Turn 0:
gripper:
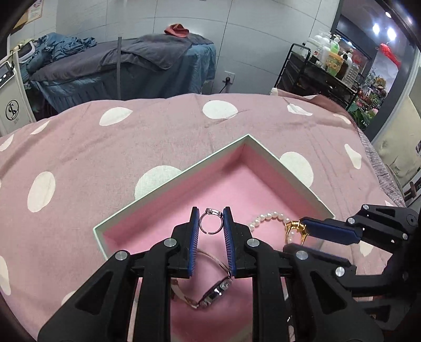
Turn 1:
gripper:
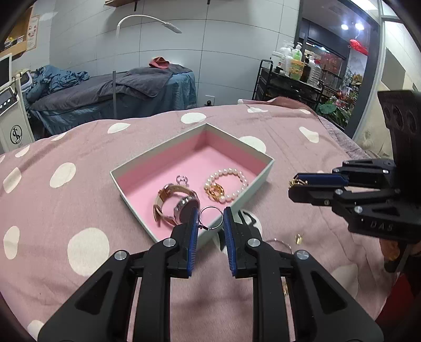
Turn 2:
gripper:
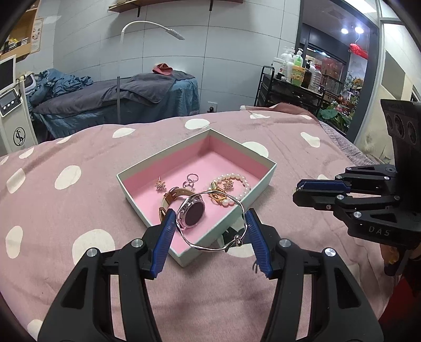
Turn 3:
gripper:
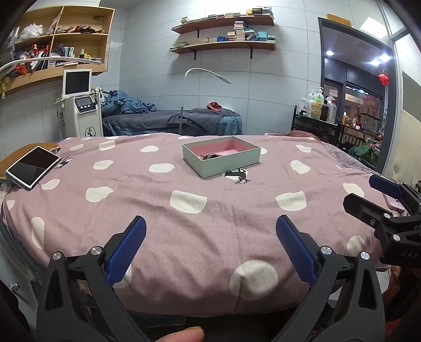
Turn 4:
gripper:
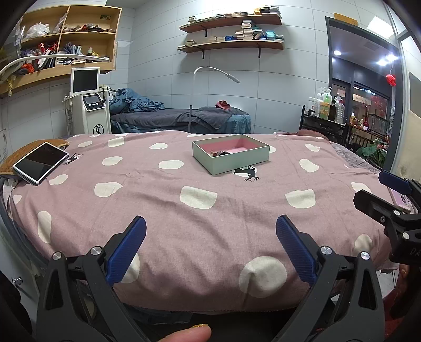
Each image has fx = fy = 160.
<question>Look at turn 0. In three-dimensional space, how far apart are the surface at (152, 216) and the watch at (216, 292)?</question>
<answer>10.2 cm</answer>
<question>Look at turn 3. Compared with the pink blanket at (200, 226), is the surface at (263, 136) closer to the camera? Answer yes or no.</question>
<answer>no</answer>
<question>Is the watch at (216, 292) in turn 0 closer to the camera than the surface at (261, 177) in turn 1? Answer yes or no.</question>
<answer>yes</answer>
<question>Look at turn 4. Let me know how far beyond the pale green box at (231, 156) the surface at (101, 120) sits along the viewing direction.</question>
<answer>83.0 cm</answer>
